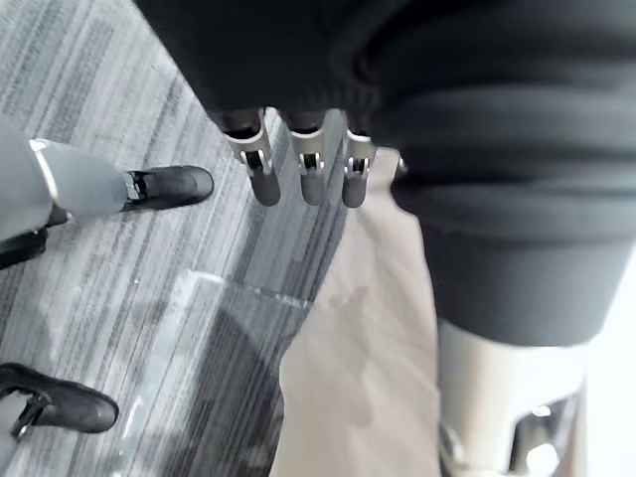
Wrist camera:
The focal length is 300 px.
I'd like the distance from the camera to the spot at pixel (x=64, y=335). Report lengths in millimeters.

510

Distance to the spot at pixel (x=434, y=459) exceeds distance to the spot at pixel (x=382, y=109) by how much? Report lengths in millimeters.

130

how about the spot at pixel (x=449, y=269), is it farther than 50 millimeters from the camera
Yes or no?

Yes.

The spot at pixel (x=117, y=138) is how far from the spot at pixel (x=449, y=269)? Report lengths in millimeters.

613

The spot at pixel (x=200, y=112) or the spot at pixel (x=580, y=430), farther from camera?

spot at pixel (x=200, y=112)

How far do you reckon the spot at pixel (x=382, y=109) is from the spot at pixel (x=200, y=112)? Report lengths in millimeters.

579

what is distance of the spot at pixel (x=117, y=138) to the camera
Report lengths in millimeters.

508

